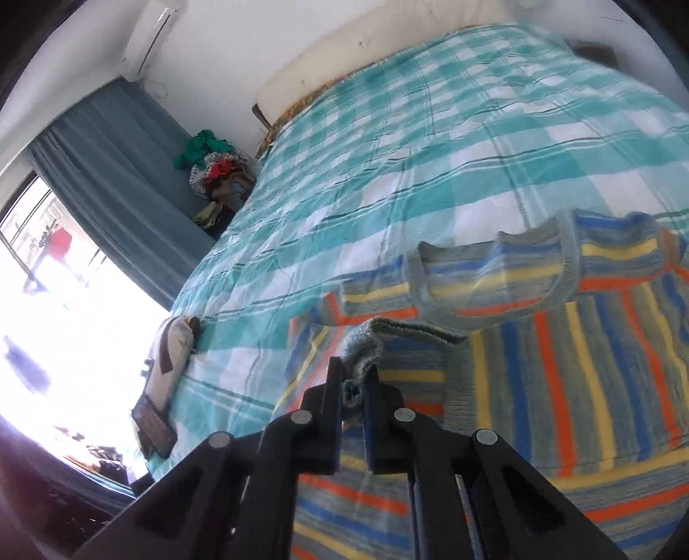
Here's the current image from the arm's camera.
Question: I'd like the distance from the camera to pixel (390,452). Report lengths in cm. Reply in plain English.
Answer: From the lens, pixel (390,452) is about 6.4 cm away.

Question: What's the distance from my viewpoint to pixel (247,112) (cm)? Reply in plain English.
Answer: In this image, the depth of pixel (247,112) is roughly 149.2 cm.

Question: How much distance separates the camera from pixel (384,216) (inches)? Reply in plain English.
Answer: Pixel (384,216) has a depth from the camera of 14.1 in.

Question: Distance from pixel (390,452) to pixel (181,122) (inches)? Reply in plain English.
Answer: The real-world distance between pixel (181,122) and pixel (390,452) is approximately 105.9 in.

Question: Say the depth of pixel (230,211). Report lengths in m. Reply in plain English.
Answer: From where the picture was taken, pixel (230,211) is about 1.927 m away.

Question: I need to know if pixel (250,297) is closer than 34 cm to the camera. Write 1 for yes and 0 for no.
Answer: 0

